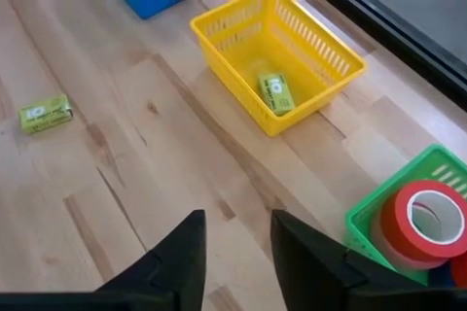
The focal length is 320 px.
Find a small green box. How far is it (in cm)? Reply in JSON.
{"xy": [47, 113], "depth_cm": 33.8}
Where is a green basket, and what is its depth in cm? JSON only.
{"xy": [436, 165], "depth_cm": 26.6}
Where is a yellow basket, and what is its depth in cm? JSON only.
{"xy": [261, 35], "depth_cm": 38.6}
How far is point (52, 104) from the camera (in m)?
0.342
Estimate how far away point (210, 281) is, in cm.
27.5
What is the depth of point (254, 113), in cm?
32.7
